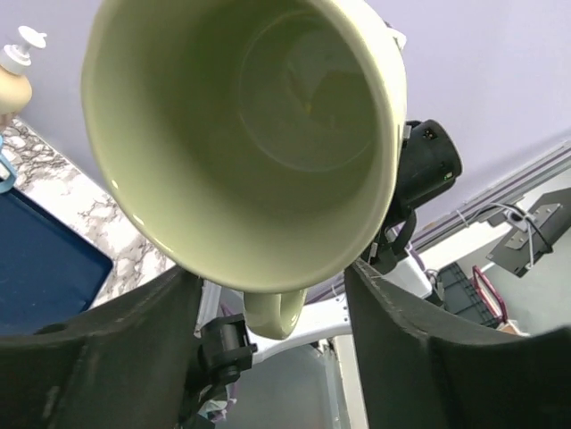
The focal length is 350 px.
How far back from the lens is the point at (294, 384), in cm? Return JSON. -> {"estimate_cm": 81.6}
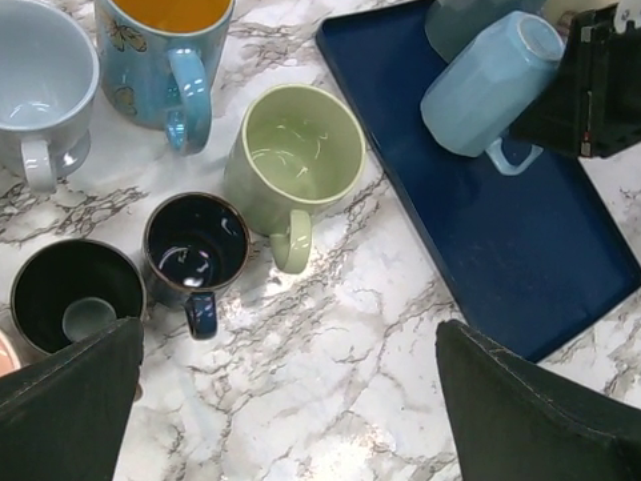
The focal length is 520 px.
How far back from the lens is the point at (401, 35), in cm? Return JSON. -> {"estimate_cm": 52.9}
